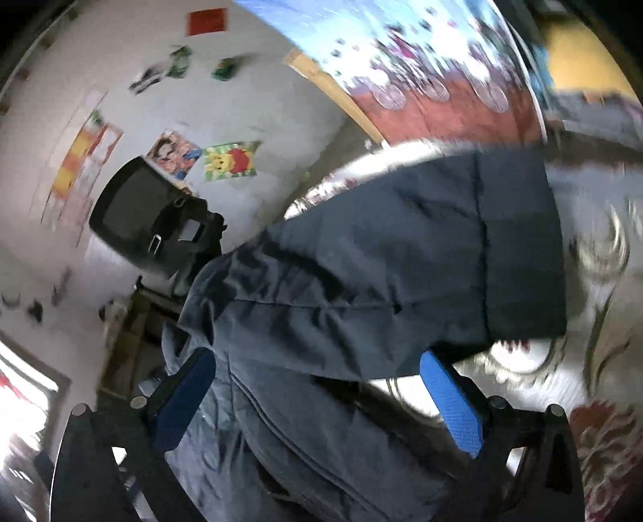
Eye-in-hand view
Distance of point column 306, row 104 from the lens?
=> The distance between the camera and point column 306, row 104 comes out to 1.610 metres.
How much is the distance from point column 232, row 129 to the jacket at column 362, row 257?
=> The straight-line distance between point column 232, row 129 and the jacket at column 362, row 257 is 1.833 metres.
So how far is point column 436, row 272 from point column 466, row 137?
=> distance from point column 436, row 272 to point column 466, row 137 is roughly 0.734 metres
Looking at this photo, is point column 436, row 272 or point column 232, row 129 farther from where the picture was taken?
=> In this photo, of point column 436, row 272 and point column 232, row 129, the more distant one is point column 232, row 129.
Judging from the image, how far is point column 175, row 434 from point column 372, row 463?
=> Point column 372, row 463 lies at a distance from point column 175, row 434 of about 0.109 metres.
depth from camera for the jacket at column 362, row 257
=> From the lens, the jacket at column 362, row 257 is about 0.155 metres away.
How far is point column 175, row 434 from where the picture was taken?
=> Seen from the camera, point column 175, row 434 lies at a depth of 0.065 metres.
